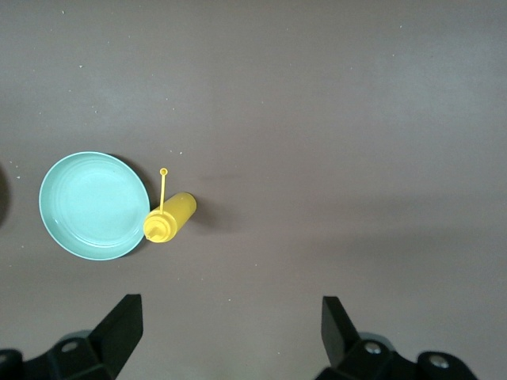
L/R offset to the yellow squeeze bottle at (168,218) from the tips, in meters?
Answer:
About 0.105 meters to the left.
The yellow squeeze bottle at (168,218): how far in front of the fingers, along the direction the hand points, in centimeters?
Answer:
I'd say 25.5 centimeters.
